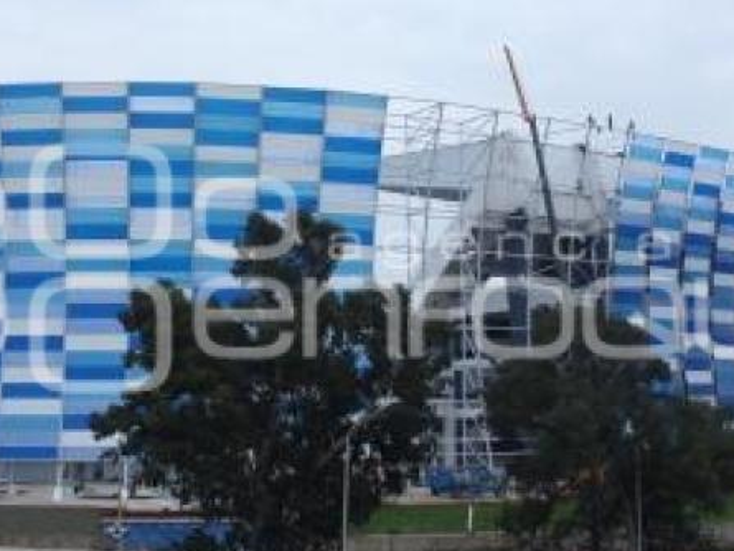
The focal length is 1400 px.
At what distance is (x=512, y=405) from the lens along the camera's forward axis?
51087mm

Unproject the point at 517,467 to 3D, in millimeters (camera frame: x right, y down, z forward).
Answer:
(5386, 6902, 50321)

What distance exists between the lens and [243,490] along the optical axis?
142 feet

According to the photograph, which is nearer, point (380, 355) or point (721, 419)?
point (380, 355)

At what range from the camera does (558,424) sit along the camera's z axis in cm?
4812

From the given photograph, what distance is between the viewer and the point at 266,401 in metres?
43.5

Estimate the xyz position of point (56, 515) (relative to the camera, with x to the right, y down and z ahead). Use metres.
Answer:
(-16.59, 12.85, 75.12)

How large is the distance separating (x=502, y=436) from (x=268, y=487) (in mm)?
12812

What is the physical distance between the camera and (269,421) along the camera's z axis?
43507mm

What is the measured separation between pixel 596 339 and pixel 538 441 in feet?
14.9

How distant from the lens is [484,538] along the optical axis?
72961mm

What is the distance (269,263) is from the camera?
1757 inches

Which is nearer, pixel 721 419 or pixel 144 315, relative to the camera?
pixel 144 315

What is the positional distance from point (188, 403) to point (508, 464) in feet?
48.1

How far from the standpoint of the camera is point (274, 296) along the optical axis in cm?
4442

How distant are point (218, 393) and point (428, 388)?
285 inches

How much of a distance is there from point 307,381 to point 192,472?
4565 millimetres

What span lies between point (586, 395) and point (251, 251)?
1278 cm

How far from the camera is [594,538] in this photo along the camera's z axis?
49.2 metres

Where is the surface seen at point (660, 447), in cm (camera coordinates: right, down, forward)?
(1027, 603, 4902)
